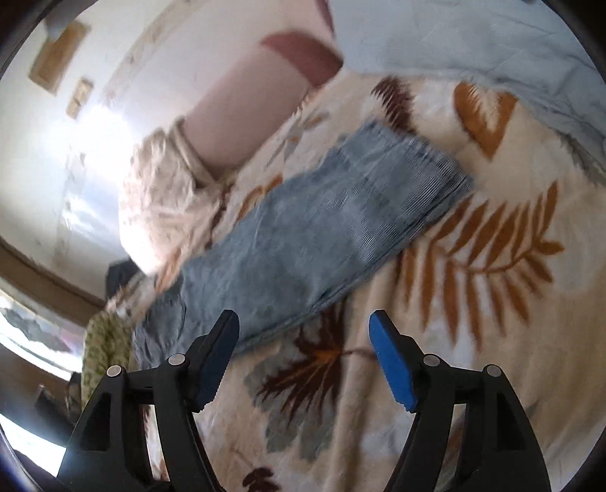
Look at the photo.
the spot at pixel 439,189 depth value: 14.3 centimetres.
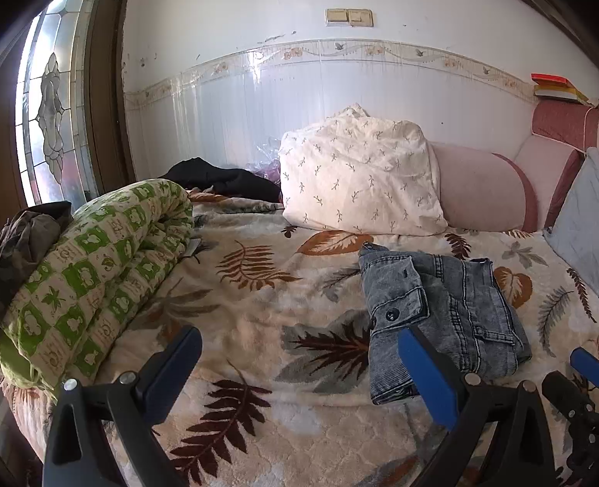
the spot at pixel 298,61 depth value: 68.7 centimetres.
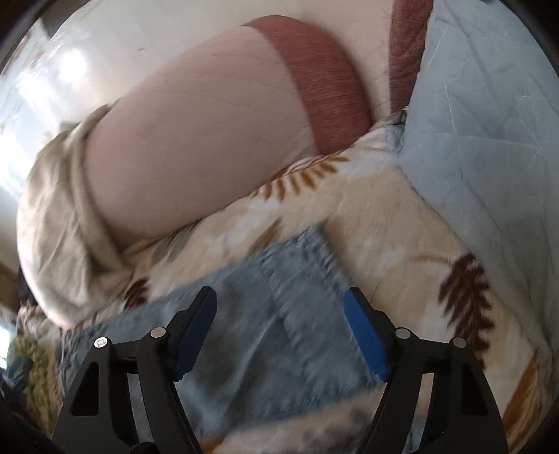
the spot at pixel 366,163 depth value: 24.6 centimetres.
